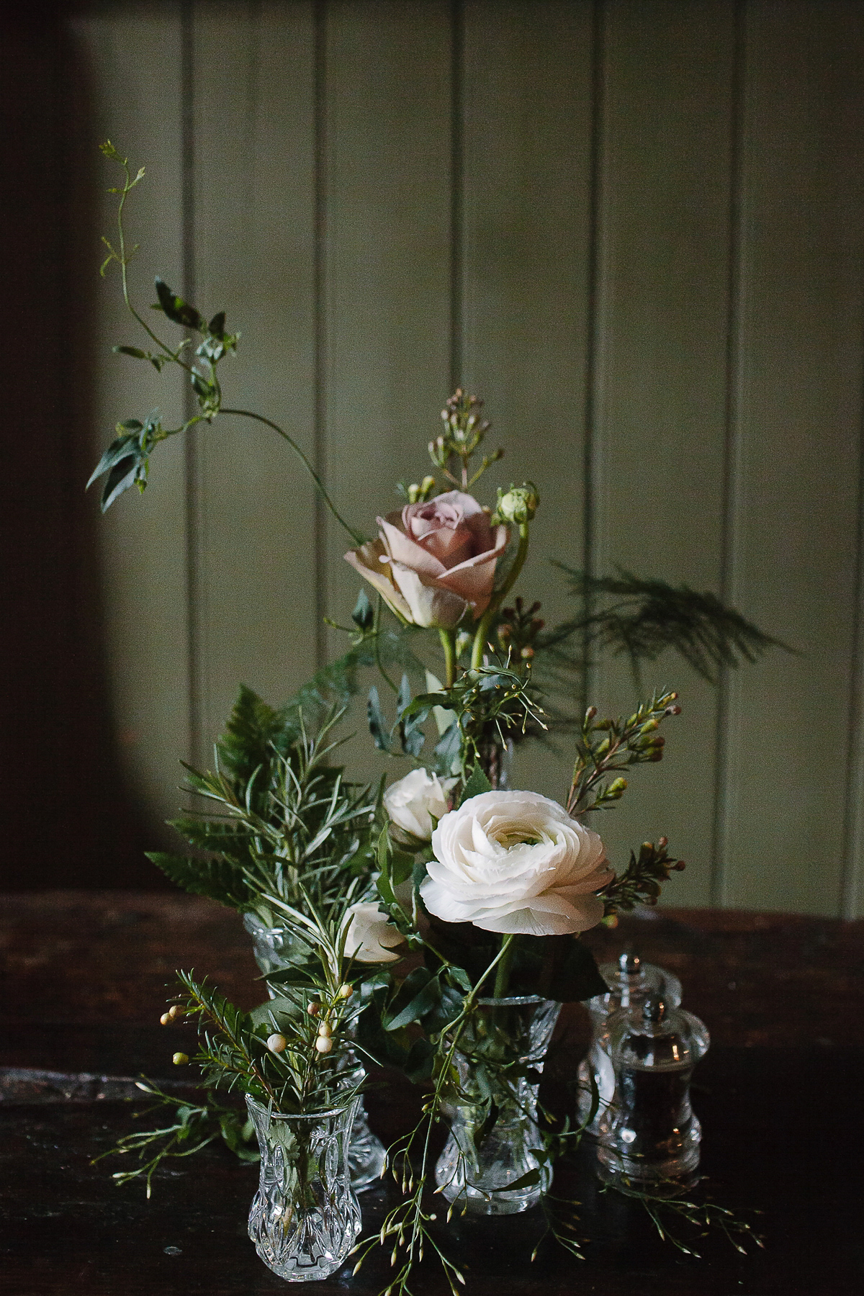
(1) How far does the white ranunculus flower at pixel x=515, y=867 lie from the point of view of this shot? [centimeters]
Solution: 63.3
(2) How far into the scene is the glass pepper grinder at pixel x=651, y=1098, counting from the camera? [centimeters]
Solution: 73.7
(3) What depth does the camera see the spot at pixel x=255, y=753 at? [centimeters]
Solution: 80.0
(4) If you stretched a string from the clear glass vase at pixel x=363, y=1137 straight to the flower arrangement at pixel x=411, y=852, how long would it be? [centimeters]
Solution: 14.4
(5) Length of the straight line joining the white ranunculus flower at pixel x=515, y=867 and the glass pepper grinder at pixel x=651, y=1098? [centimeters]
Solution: 17.4
